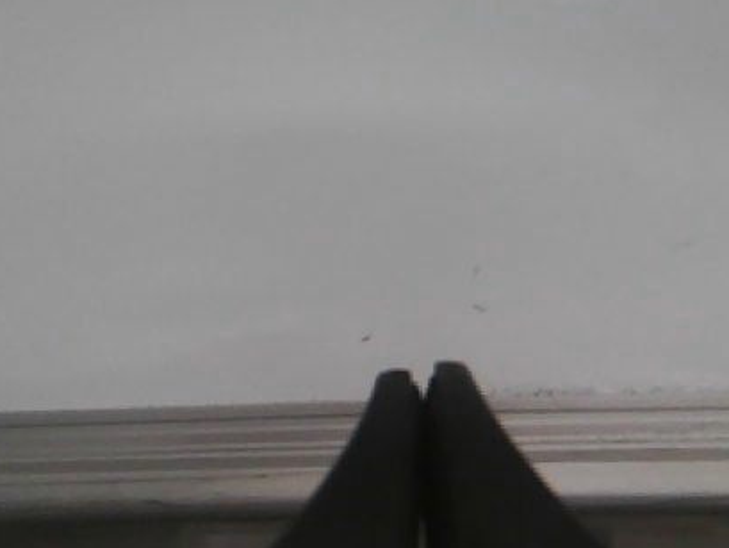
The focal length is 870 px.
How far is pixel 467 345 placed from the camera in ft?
0.690

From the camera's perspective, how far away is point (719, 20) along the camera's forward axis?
20.8cm

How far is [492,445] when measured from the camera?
93mm

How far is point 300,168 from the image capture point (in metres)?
0.218

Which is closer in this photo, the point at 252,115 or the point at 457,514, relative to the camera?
the point at 457,514

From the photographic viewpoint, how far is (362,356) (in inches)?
8.43

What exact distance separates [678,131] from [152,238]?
132mm

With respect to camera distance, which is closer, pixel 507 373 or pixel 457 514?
pixel 457 514

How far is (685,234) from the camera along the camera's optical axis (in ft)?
0.672

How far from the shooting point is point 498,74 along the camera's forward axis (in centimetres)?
21.3

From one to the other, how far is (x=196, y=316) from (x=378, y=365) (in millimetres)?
46

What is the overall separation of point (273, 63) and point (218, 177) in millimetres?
32

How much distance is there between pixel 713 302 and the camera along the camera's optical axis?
0.666 feet

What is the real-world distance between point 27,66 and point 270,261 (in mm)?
82

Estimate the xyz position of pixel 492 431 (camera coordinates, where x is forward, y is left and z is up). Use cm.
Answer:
(9.5, -1.4, -1.7)

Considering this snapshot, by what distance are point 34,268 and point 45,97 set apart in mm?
44

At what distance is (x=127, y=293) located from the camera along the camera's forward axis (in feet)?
0.730

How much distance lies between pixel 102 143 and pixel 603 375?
5.38 inches

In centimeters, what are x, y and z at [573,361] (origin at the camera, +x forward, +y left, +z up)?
(20.7, -5.0, -2.1)

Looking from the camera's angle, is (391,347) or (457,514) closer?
(457,514)

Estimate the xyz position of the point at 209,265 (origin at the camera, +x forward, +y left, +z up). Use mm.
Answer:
(220, 38, 2)
